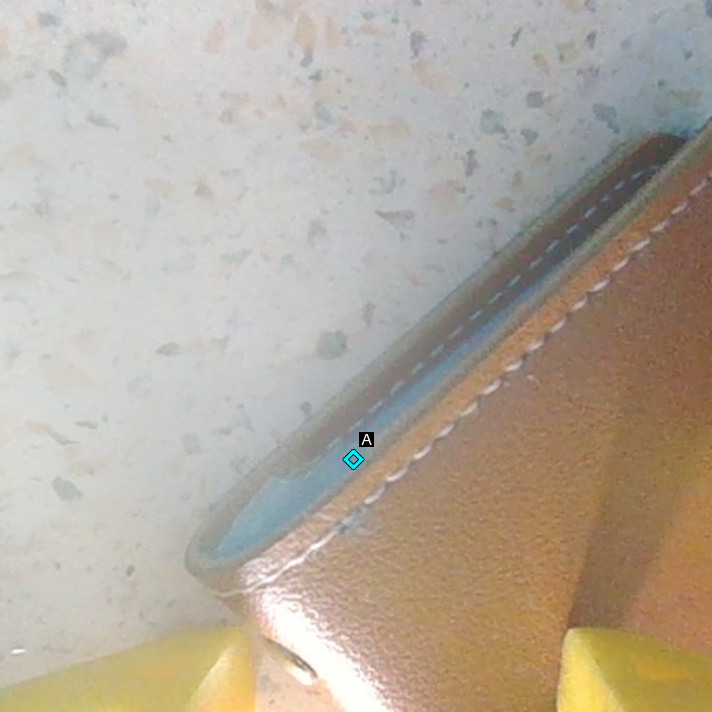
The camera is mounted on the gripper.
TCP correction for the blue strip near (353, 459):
Left: 0.2 in, up: 1.2 in
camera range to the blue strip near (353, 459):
3.1 in
